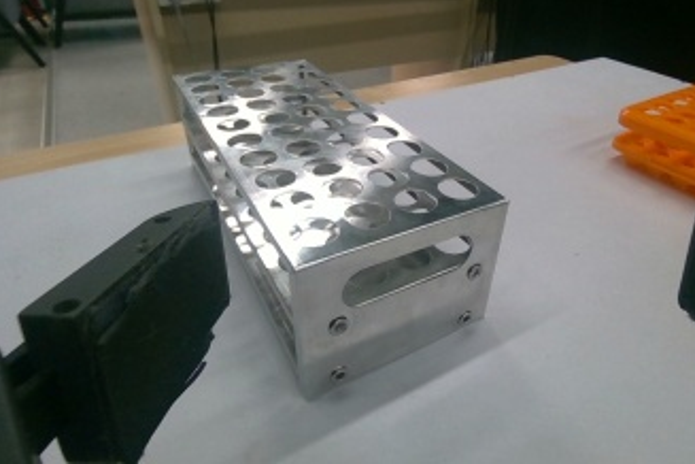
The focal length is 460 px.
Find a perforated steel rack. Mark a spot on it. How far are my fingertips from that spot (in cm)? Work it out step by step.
Where the fingertips would meet: at (444, 216), depth ≈ 11.2 cm
Perforated steel rack: at (364, 224), depth ≈ 18.7 cm
Forward = object depth − fingertip depth = 18.7 − 11.2 = 7.5 cm
Right of the fingertips ≈ -2.5 cm
Down from the fingertips ≈ 0.5 cm
Straight-line distance = √(forward² + right² + down²) = √(7.5² + (-2.5)² + 0.5²) = 7.9 cm
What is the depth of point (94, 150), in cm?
43.4
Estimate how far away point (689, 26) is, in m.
1.133
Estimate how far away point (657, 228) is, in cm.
32.3
